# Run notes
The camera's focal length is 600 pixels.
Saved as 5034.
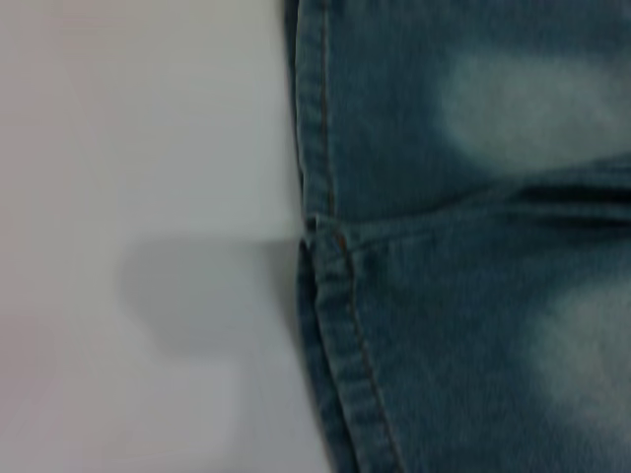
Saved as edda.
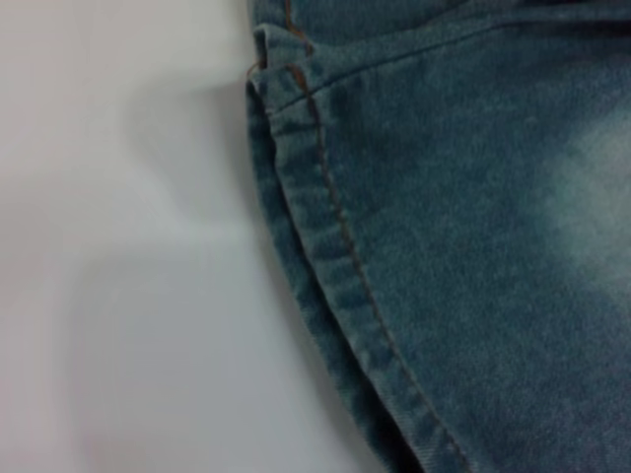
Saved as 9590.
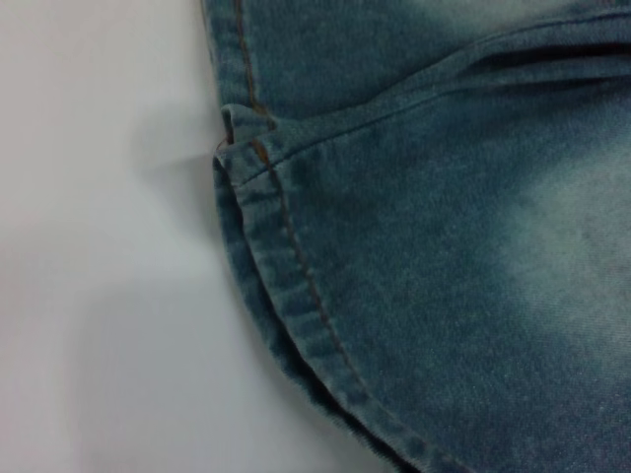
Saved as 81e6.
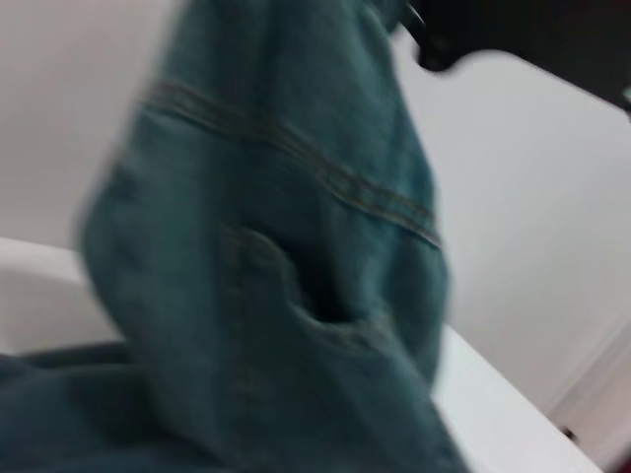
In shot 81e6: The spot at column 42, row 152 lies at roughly 35.7 centimeters from the camera.
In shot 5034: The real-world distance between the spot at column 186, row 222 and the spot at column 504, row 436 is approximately 17.0 centimeters.
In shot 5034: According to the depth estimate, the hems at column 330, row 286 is 26.3 centimeters from the camera.
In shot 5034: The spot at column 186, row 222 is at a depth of 27.8 centimeters.
